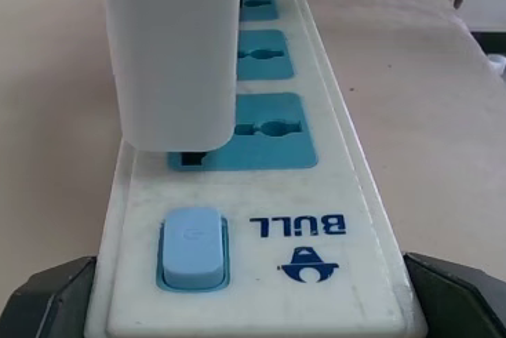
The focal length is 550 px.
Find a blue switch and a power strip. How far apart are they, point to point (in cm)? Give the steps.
Blue switch: pixel (192, 235), depth ≈ 10.1 cm
Power strip: pixel (254, 290), depth ≈ 9.5 cm
Gap in the image plane ≈ 1.4 cm
Depth gap = 10.1 − 9.5 = 0.6 cm
Total distance = √(gap in the image plane² + depth gap²) = √(1.4² + 0.6²) = 1.5 cm
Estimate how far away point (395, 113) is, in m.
0.202
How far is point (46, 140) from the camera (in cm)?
18.6
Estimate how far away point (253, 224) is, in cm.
10.7
